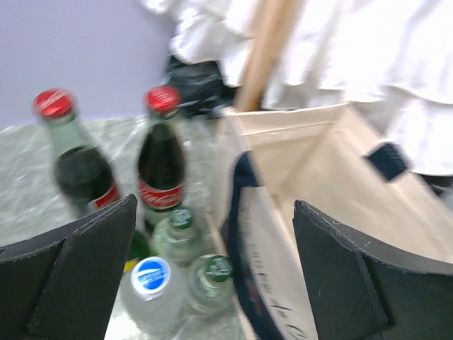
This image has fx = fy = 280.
Operator: Which direction, left or right, aligns the end effector with the bottles at (177,241)?
Robot: Left
Operator: How far in the gripper's pointing direction does the bottles at (177,241) lie beyond the fingertips?
Robot: 0.059 meters
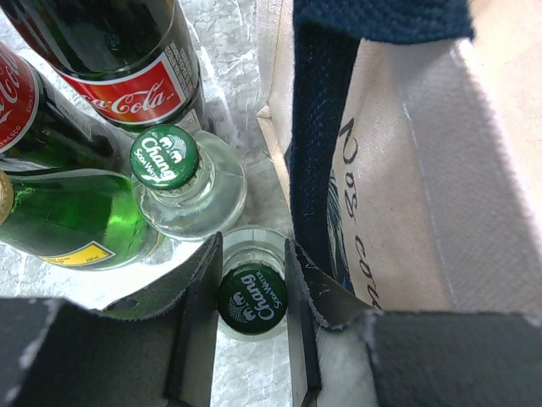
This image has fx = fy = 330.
Operator: Which direction, left or right, aligns the end effector with the green bottle at (77,220)?
Robot: Left
Operator: How far in the gripper's pointing direction does the green bottle at (77,220) lie beyond the fingertips?
Robot: 0.014 meters
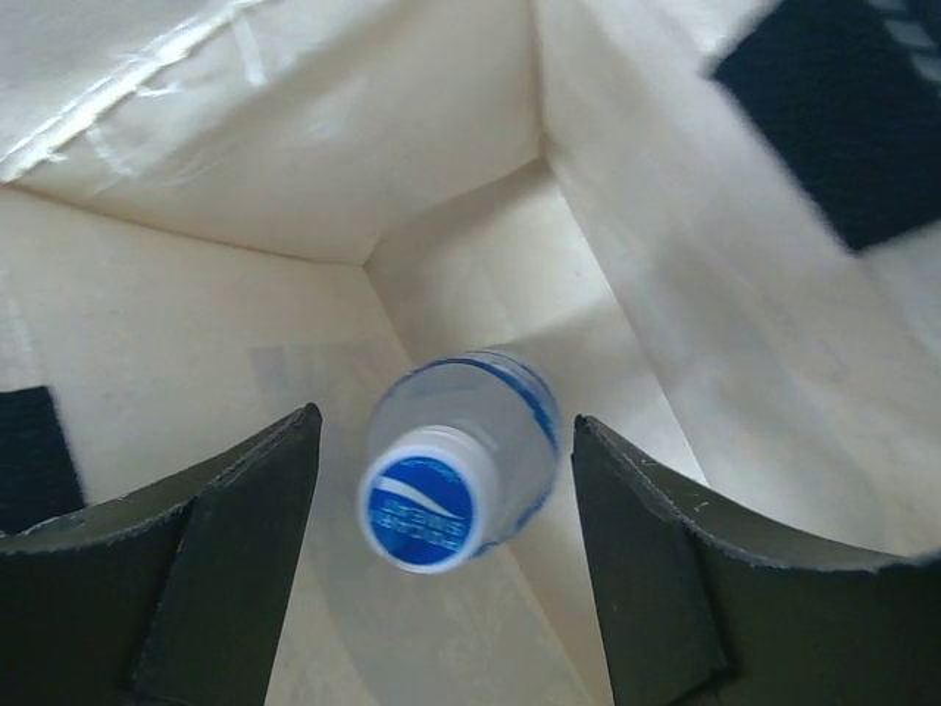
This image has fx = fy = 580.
Operator: Which direction, left or right, aligns the end effector with the canvas bag at (706,294)?
Robot: Right
Operator: How far in the gripper's pointing direction does the canvas bag at (706,294) lie beyond the fingertips?
Robot: 0.052 meters
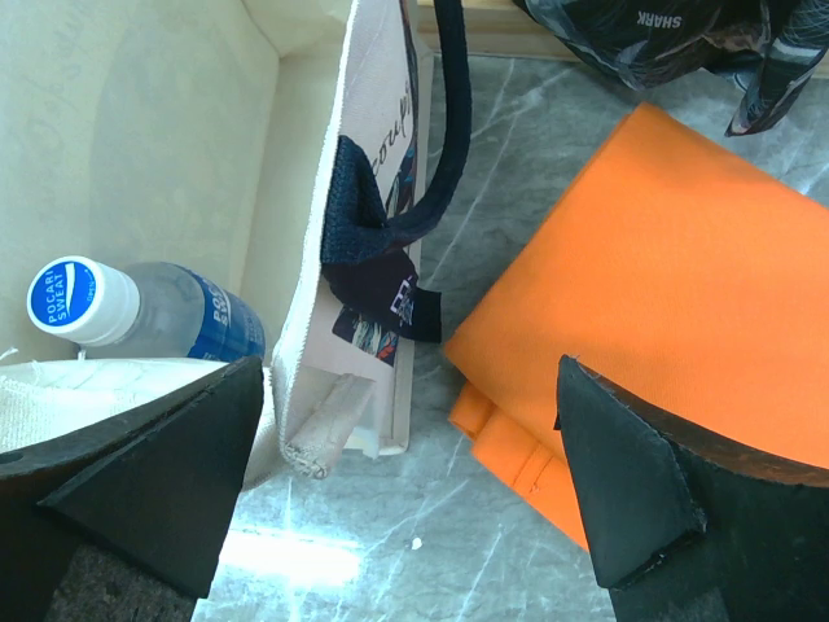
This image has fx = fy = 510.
Operator: Which direction, left or right, aligns the end effector with the bag at (350,246)?
Robot: Left
Operator: How far in the gripper's pointing direction does the bag at (350,246) lie beyond the fingertips?
Robot: 0.023 meters
